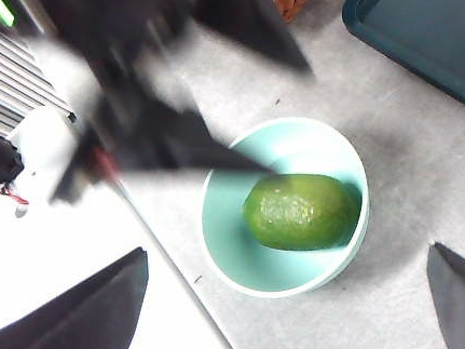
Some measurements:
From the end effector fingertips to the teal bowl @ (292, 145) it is 244 millimeters.
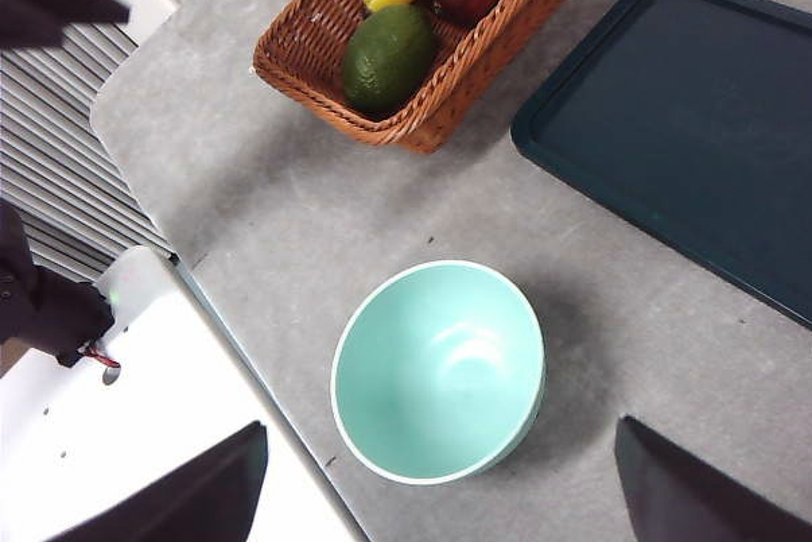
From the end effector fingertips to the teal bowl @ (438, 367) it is 247 millimeters.
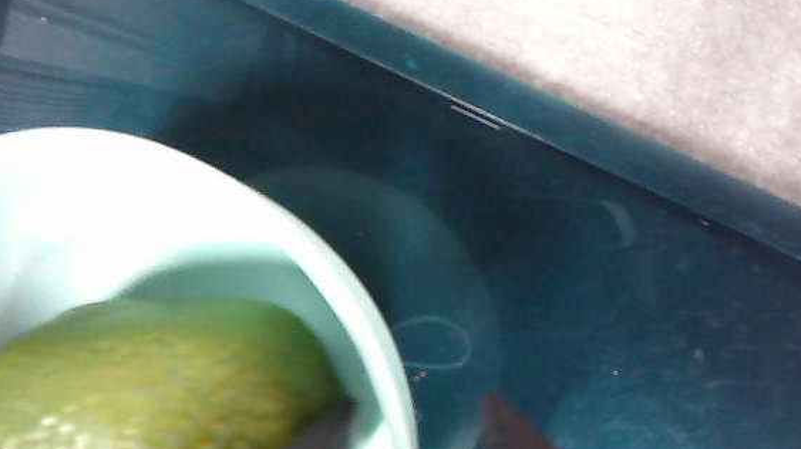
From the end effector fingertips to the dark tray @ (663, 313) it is 59 millimeters.
